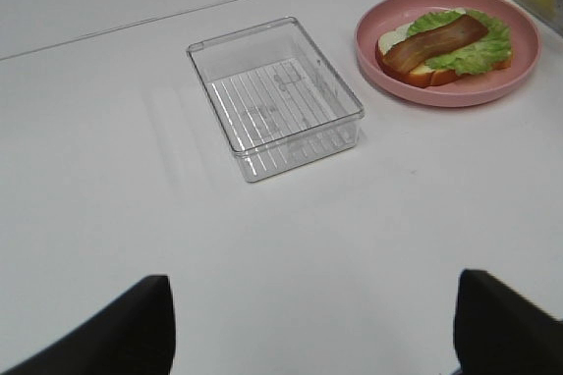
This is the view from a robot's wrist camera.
The vertical direction in the picture that takes the pink plate near 400,9 to the bread slice is down.
To bring the bread slice to the horizontal middle of the image, push it to the left.
The move from the pink plate near 400,9 to the lettuce near 477,58 in camera left/right, up/down and forward/back is 69 millimetres to the right, 86 millimetres down and 89 millimetres back.
